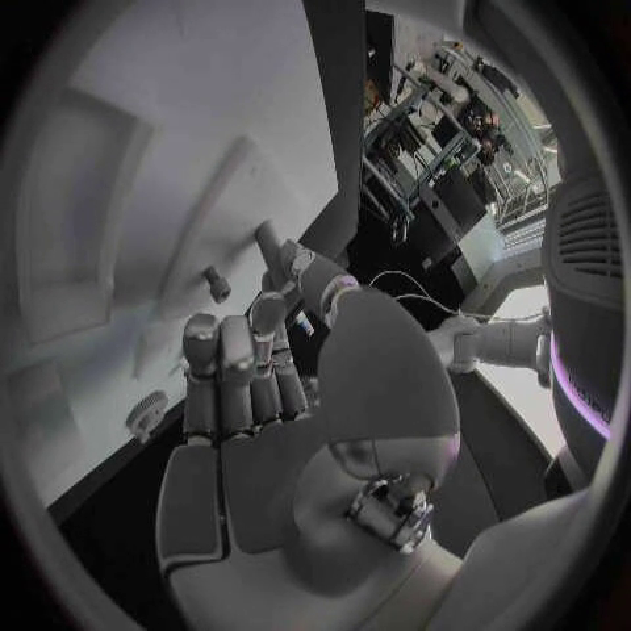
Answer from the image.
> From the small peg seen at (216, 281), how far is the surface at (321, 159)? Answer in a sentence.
The Euclidean distance from the small peg seen at (216, 281) to the surface at (321, 159) measures 0.119 m.
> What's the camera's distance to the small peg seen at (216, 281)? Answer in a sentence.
The camera is separated from the small peg seen at (216, 281) by 0.108 m.
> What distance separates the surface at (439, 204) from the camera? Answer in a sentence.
The photo places the surface at (439, 204) at a depth of 0.796 m.
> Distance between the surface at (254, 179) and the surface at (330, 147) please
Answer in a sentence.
The surface at (254, 179) and the surface at (330, 147) sit about 0.082 m from each other.
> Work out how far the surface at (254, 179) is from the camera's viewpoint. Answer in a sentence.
Seen from the camera, the surface at (254, 179) lies at a depth of 0.089 m.
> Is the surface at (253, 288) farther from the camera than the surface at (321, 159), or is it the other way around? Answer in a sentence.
Comparing how far the surface at (253, 288) and the surface at (321, 159) are from the camera, the farther is the surface at (253, 288).
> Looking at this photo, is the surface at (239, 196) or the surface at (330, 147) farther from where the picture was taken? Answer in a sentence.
When the surface at (239, 196) and the surface at (330, 147) are compared by camera distance, the farther is the surface at (330, 147).
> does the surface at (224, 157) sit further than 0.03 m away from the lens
yes
